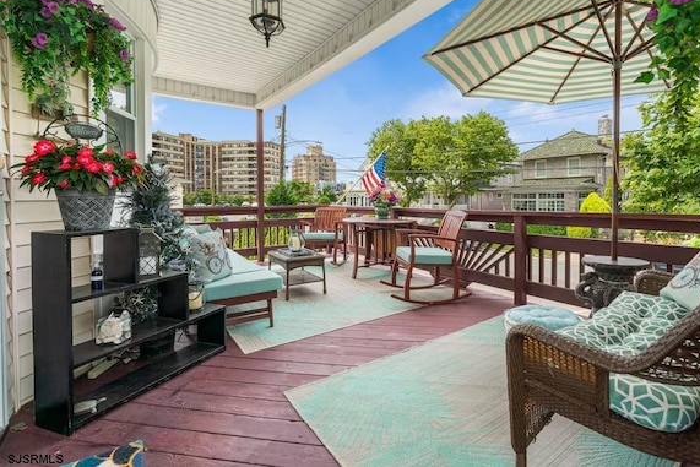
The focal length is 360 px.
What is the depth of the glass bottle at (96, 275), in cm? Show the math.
Edge pixels: (96, 254), (96, 290)
True size ≈ 19.2 cm
Size in pixels = 290 − 254 = 36 px
Distance = focal length × true size ÷ size in pixels = 360 × 19.2 ÷ 36 = 192.0 cm
